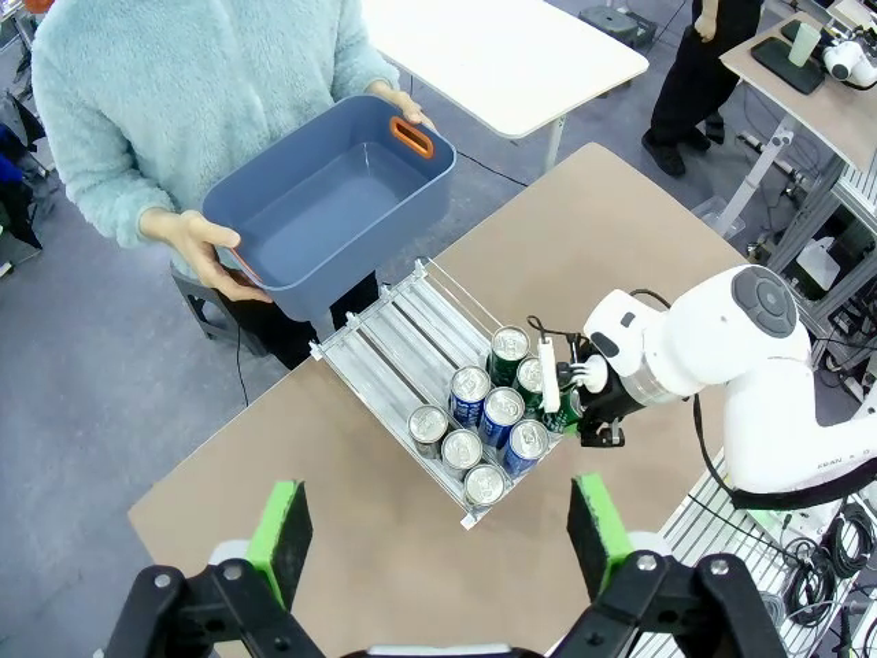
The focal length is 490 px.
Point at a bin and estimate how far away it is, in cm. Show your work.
Position in the image: (321, 204)
Opposite edges: (246, 267), (424, 127)
Size in the image = √((424 − 246)² + (267 − 127)²) = 226 px
Real size ≈ 29.6 cm
Depth = focal length × real size ÷ size in the image = 490 × 29.6 ÷ 226 = 64.2 cm
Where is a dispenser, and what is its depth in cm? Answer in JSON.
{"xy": [391, 331], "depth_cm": 81.3}
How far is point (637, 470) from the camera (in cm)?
71.7
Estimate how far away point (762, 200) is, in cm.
214.6
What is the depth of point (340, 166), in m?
0.68
